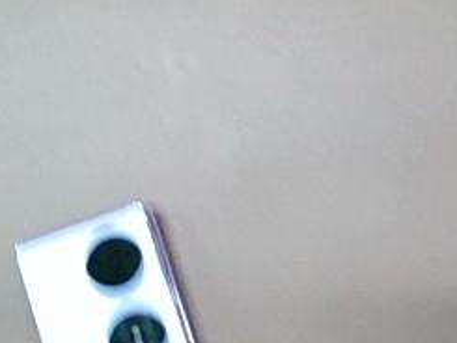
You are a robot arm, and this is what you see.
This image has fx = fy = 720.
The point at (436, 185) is 0.0 centimeters above the table.
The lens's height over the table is 36.3 centimeters.
